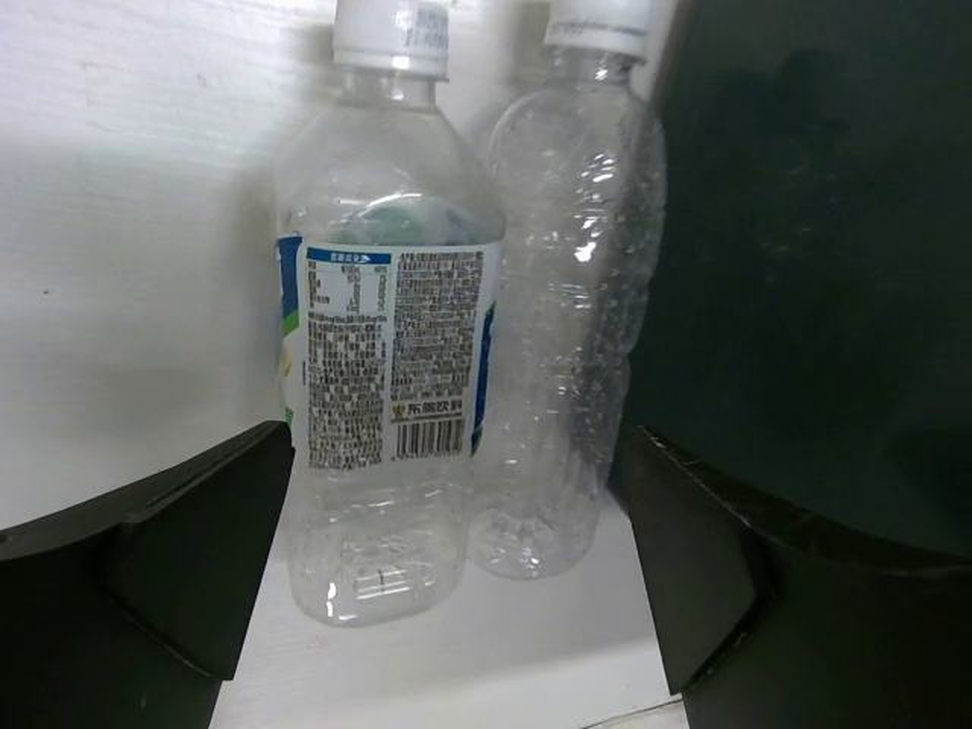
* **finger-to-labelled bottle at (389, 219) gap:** 2 inches.
